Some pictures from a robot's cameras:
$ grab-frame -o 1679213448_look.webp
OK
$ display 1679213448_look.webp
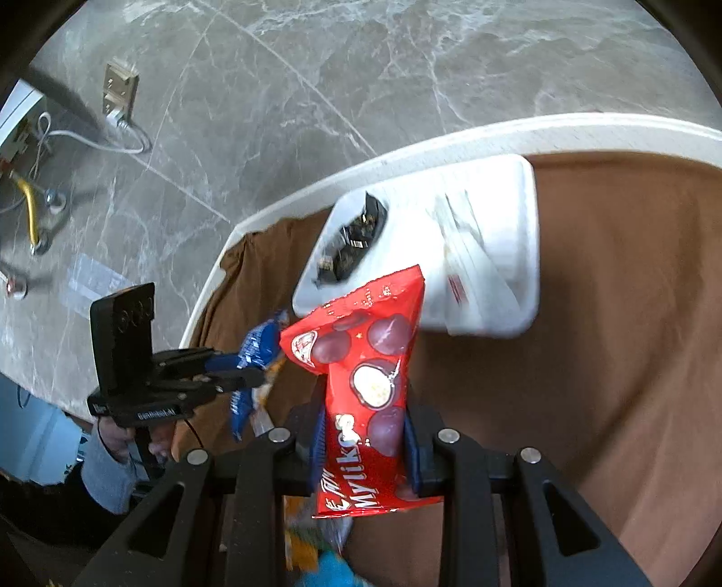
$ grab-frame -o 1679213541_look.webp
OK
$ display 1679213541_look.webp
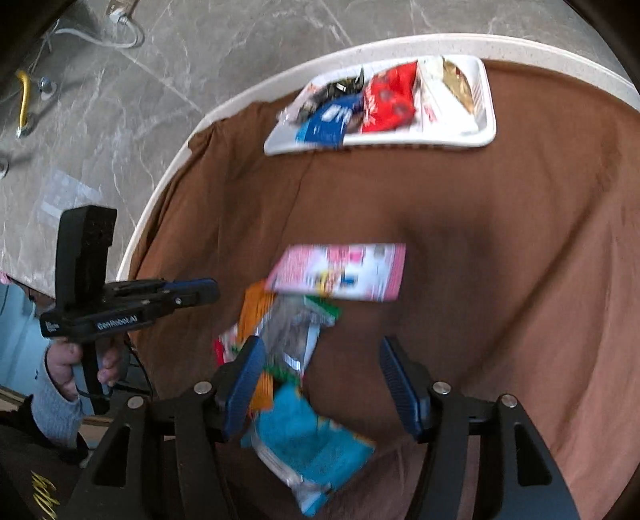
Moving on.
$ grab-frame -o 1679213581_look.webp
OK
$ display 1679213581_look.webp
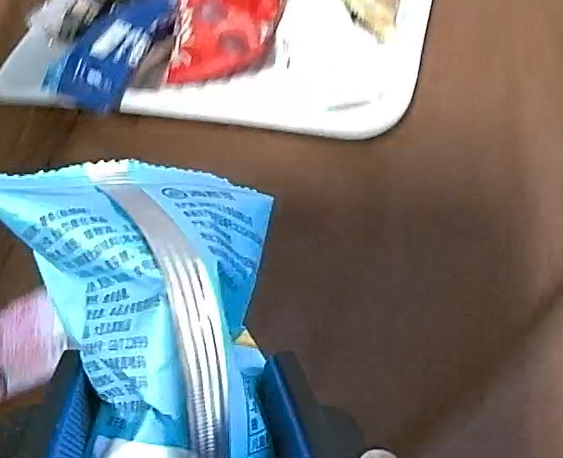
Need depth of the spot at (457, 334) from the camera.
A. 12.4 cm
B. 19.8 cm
B
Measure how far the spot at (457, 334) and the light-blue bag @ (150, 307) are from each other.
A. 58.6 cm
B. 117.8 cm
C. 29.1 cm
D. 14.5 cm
D
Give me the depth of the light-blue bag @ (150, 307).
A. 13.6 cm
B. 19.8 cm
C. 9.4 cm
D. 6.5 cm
C
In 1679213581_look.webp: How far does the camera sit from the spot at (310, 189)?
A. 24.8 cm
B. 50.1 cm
A
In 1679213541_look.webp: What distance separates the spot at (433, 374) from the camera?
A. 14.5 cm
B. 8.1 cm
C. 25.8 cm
A
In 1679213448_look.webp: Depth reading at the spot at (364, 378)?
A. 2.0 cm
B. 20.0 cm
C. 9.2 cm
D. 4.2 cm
C
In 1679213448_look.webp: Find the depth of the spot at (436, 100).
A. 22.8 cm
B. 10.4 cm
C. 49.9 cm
A
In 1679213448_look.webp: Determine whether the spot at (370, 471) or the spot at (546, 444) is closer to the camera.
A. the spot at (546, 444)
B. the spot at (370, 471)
B
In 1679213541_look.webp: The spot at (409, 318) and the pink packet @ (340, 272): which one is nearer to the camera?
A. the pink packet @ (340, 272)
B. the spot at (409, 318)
B
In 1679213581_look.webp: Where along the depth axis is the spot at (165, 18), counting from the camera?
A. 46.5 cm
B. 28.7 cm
B
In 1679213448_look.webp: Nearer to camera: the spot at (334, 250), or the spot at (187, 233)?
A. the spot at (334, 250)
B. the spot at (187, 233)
A
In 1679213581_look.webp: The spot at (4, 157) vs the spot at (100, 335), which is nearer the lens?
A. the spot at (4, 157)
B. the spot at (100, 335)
B
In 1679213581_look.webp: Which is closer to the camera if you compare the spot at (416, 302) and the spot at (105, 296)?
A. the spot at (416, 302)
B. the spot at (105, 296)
B
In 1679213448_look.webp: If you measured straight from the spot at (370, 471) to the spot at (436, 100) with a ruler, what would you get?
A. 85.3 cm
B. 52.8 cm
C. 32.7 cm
C
